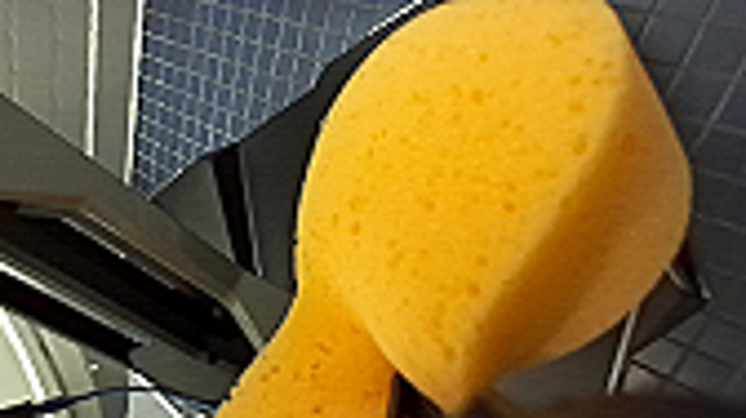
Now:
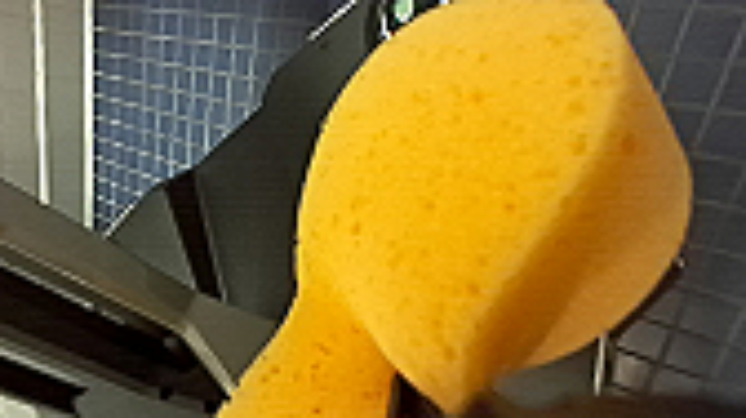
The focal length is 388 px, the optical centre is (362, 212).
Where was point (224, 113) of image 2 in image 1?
[266, 86]
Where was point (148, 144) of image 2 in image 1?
[191, 109]
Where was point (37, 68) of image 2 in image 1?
[90, 22]
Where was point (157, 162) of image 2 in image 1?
[198, 126]
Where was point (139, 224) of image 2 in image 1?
[184, 191]
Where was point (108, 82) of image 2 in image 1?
[155, 41]
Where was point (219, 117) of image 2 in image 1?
[263, 91]
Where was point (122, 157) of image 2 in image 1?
[163, 118]
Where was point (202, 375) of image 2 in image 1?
[242, 345]
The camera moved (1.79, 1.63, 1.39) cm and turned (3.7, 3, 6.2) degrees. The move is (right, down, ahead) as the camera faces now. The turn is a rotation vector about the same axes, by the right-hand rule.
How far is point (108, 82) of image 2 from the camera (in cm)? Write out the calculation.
In image 1: (155, 41)
Lens distortion: small
Corrected for the turn = (155, 41) rotated by (-3.7, -3, -6.2) degrees = (117, 90)
Disparity in x = 117 - 108 = 9 px, too small to triangulate
Estimated depth ≈ 94.1 cm
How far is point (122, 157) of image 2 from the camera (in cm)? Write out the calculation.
In image 1: (163, 118)
Lens distortion: small
Corrected for the turn = (163, 118) rotated by (-3.7, -3, -6.2) degrees = (131, 165)
Disparity in x = 131 - 122 = 9 px, too small to triangulate
Estimated depth ≈ 96.1 cm
